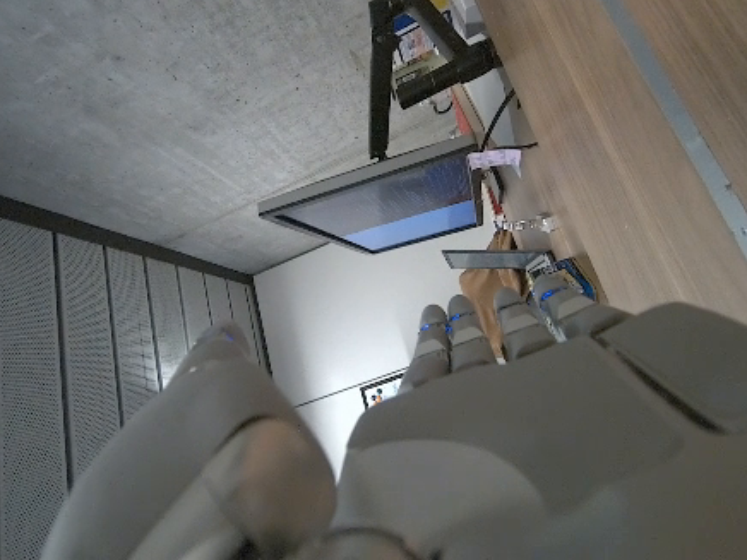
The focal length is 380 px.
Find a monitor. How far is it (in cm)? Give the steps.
Location: (346, 202)
Endpoints: (303, 231), (479, 177)
Size in the image = √((479 - 303)² + (231 - 177)²) = 184 px
Actual size ≈ 35.6 cm
Depth = focal length × actual size / size in the image = 380 × 35.6 / 184 = 73.5 cm
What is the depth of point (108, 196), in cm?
147.8
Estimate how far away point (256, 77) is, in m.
1.203
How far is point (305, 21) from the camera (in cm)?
108.5
